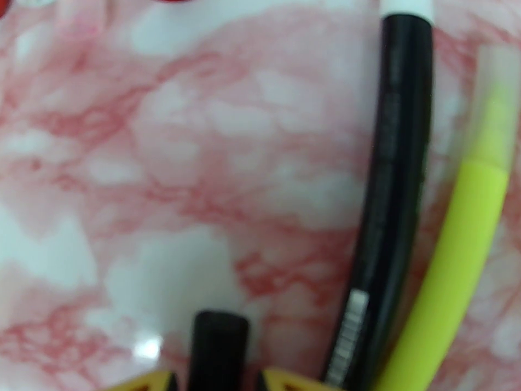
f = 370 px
[request] With x growing to the right, is centre_x minus the slim black pen @ x=398, y=161's x less than zero?
[reply] Yes
[request] After exchanging the two side halves of this picture, would the left half contain the yellow pen @ x=471, y=220?
[reply] Yes
[request] If the robot finishes with the slim black pen @ x=398, y=161 and moves on to the cap @ x=220, y=334, is its sideways motion in the image to the left or right?
[reply] Left
[request] If the yellow pen @ x=471, y=220 and the cap @ x=220, y=334 traded places in a tray, with the cap @ x=220, y=334 moving to where the yellow pen @ x=471, y=220 is, which way in the image would the cap @ x=220, y=334 move, left or right?
[reply] Right
